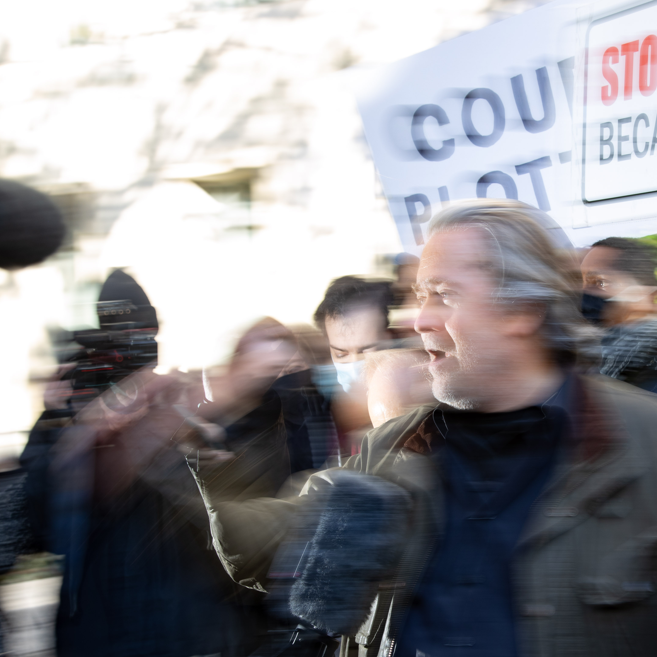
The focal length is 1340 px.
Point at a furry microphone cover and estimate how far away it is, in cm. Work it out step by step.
Pixel: (350, 551)
Edge pixels: (321, 627), (379, 477)
Span in pixels = √((379 - 321)² + (627 - 477)²) = 161 px
Real span ≈ 21.7 cm
Depth = focal length · real span / span in pixels = 1340 · 21.7 / 161 = 180.6 cm
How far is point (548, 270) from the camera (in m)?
2.067
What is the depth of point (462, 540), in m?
1.913
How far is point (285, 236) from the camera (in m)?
1.569
